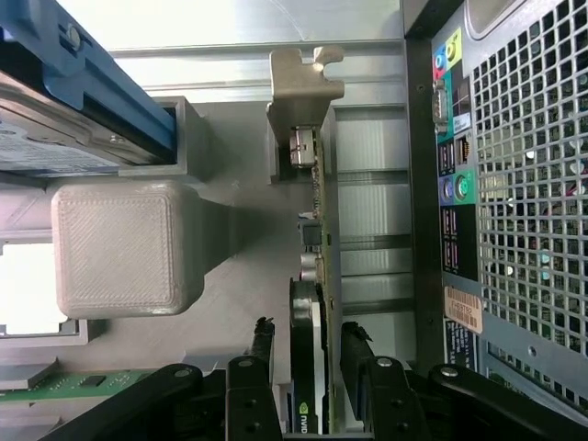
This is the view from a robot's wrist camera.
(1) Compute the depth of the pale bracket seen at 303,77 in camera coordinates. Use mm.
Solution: 94 millimeters
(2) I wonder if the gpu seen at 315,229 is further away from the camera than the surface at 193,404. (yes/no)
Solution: yes
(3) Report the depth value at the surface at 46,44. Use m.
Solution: 0.078 meters
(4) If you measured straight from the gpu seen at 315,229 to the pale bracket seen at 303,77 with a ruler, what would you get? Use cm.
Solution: 6.2 centimeters
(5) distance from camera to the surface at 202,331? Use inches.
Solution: 8.5 inches
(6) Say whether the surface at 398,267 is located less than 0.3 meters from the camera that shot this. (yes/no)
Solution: yes
